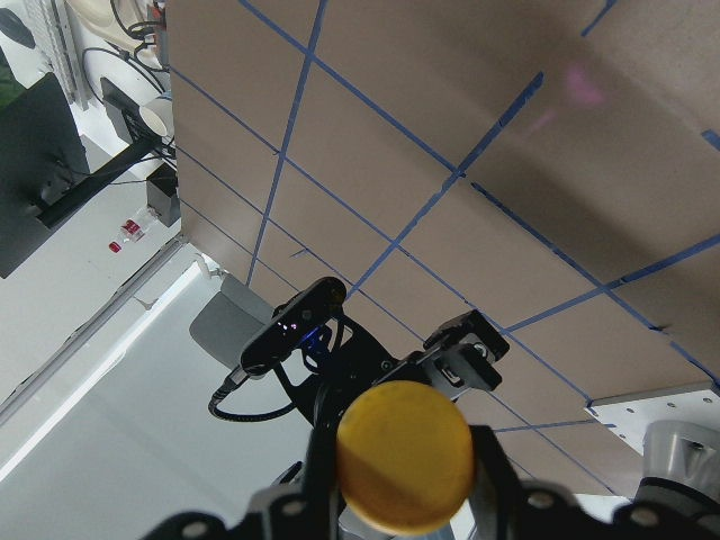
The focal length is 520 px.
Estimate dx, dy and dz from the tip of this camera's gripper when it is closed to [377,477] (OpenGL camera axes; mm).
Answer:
(-8, 4, 25)

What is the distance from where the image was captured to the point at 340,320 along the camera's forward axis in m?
0.352

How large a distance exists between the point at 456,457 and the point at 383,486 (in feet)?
0.067

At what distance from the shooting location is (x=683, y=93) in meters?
0.436

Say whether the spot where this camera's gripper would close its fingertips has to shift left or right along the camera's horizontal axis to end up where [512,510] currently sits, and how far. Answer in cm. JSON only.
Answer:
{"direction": "right", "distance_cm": 2.1}

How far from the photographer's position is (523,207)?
25.26 inches

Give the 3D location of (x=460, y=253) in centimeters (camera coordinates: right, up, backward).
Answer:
(14.8, 2.5, -79.0)

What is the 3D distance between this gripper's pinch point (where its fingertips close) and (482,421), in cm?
116.1

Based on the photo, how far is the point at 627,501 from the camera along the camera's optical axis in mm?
1103

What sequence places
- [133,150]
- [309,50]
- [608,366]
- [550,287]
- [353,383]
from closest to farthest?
[353,383] → [309,50] → [550,287] → [608,366] → [133,150]

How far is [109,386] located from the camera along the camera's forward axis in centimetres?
222.3

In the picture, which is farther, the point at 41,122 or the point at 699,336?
the point at 41,122

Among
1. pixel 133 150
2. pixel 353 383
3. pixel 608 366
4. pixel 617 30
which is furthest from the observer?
pixel 133 150

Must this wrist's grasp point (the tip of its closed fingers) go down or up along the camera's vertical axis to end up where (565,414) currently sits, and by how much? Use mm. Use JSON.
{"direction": "down", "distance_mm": 213}

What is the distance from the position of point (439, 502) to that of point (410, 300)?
2.849 feet

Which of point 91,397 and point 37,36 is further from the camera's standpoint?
point 91,397

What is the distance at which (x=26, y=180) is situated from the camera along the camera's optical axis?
1.063 meters

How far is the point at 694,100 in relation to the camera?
0.435m

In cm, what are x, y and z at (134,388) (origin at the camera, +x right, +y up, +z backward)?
(-97.5, -50.8, -223.8)

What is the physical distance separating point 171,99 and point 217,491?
1.761 metres

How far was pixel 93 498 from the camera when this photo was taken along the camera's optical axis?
2.084 meters

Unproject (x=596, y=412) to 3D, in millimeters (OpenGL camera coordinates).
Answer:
(398, -242, -888)

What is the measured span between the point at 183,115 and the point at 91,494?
1.798 meters

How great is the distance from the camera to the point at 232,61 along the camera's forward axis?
76.2 cm

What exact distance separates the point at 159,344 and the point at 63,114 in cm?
144.8

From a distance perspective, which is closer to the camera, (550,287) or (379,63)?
(379,63)

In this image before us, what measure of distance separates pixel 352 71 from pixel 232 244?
0.783 m
